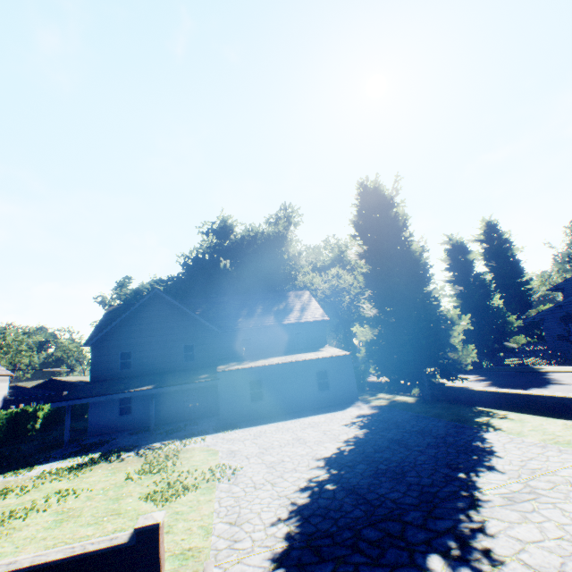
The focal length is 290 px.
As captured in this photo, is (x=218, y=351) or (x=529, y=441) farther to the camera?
(x=218, y=351)

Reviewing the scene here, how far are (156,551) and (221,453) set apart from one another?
25.6 feet

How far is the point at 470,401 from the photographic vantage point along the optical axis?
610 inches

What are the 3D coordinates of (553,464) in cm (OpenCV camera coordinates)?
(697, 464, 745)

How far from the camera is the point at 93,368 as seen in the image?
23.1m

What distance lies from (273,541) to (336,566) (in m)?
1.56

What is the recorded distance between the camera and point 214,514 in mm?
7203

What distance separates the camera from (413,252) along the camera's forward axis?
18859 millimetres

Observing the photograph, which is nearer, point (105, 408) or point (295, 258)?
point (105, 408)

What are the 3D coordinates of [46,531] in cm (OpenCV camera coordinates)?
(-627, 643, 750)

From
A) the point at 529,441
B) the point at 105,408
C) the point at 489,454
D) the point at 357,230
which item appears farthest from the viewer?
the point at 105,408

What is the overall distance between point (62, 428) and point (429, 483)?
34.5 metres

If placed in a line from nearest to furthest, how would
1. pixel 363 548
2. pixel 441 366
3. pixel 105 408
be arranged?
pixel 363 548 → pixel 441 366 → pixel 105 408

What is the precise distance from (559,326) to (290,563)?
3530cm

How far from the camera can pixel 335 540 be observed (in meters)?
5.54

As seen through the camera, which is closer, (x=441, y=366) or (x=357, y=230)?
(x=441, y=366)

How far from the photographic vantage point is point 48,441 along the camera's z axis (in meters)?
21.9

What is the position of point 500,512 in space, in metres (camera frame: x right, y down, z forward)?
(4.26, 4.49, 5.66)

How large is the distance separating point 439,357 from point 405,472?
31.8 ft

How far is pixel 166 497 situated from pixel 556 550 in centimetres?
899

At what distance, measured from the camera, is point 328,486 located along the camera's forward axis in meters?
7.89

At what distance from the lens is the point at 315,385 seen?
21.2 m

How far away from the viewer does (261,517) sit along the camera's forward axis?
674 cm
